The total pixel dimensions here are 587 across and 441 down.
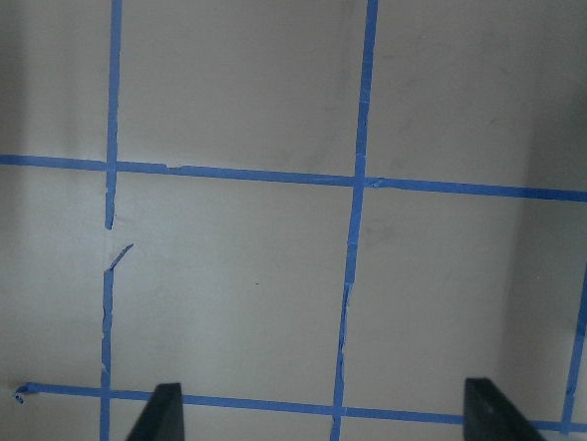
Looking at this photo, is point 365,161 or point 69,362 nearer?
point 365,161

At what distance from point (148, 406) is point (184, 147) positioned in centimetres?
35.4

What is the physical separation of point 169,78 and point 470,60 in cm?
28.9

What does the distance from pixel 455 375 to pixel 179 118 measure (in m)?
0.383

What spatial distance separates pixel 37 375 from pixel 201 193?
0.265 meters

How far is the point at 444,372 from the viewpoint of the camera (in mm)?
478

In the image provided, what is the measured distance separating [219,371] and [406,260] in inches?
8.83

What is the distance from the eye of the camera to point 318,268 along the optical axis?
466 mm

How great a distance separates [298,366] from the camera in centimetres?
47.9

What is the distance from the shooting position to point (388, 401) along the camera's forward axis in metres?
0.483

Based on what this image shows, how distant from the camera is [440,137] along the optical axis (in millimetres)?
448

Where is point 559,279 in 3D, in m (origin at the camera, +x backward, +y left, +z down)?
(-0.463, -0.267, 0.060)

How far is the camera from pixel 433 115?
446 mm

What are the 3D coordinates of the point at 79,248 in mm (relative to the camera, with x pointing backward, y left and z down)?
(-467, 218, 29)

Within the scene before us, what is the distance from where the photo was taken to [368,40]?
438mm

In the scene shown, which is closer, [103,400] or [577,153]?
[577,153]

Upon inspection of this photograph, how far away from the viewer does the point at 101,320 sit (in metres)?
0.476

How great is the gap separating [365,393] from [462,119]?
0.966 feet

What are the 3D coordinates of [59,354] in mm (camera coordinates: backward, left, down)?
(-482, 246, 141)

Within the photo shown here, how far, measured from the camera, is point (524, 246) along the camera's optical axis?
46.0 centimetres
